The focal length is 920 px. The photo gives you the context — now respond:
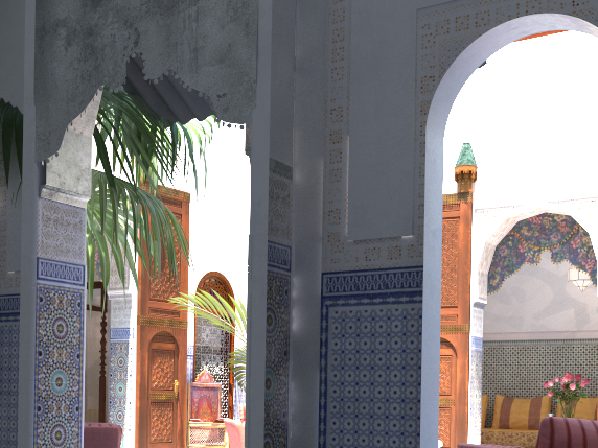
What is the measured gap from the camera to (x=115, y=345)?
7.69 meters

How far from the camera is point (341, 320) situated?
131 inches

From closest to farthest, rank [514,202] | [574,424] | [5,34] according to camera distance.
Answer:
[574,424], [5,34], [514,202]

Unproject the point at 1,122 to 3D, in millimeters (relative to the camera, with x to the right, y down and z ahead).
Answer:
(-1416, -474, 4485)

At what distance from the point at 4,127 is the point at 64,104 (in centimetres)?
66

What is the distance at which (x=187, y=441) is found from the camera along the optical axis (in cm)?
792

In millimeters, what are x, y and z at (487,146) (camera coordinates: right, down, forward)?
(1608, -637, 8146)

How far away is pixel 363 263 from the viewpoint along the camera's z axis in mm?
3319

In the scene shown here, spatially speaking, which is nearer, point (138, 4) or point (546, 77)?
point (138, 4)

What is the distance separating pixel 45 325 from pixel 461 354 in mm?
4775

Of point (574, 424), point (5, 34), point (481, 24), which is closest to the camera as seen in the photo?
point (481, 24)

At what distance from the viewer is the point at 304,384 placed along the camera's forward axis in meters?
3.37

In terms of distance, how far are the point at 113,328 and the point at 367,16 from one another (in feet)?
16.1

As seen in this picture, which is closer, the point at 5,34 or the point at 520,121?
the point at 5,34

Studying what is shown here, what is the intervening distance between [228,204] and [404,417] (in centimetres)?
599

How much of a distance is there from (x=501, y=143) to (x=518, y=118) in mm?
237

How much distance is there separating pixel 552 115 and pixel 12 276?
5.09 metres

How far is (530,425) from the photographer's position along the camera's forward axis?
951 cm

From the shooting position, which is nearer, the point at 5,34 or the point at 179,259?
the point at 5,34

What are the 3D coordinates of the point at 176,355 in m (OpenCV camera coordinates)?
(-1.07, 1.13, 7.90)

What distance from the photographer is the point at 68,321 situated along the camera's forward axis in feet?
12.9

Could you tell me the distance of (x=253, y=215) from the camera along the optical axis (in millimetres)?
3258

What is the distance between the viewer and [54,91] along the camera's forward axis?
3878mm
